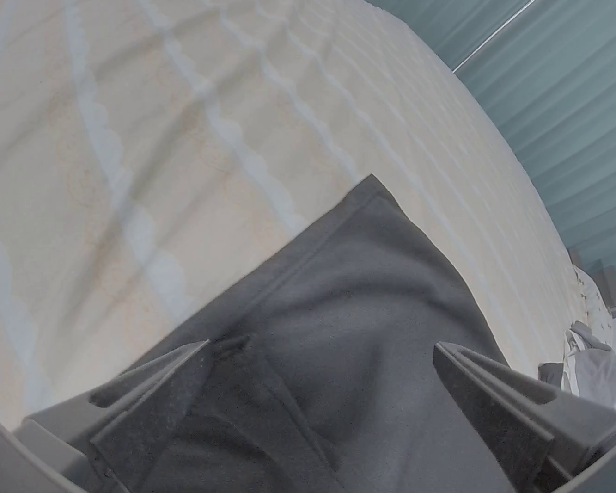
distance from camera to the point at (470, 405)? 61 mm.
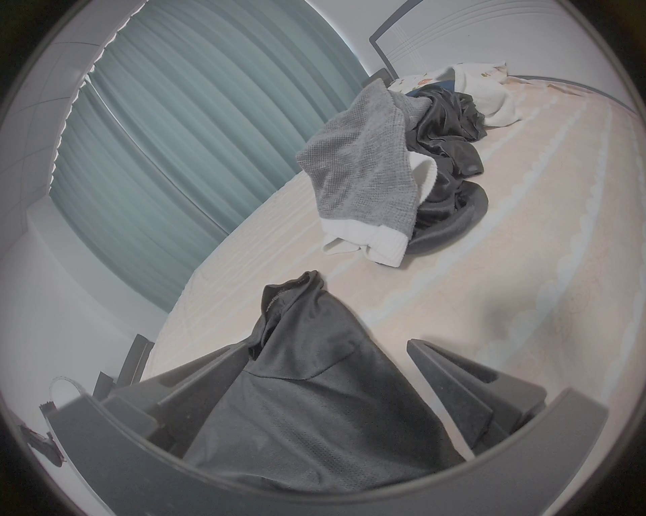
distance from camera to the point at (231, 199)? 1291 mm.
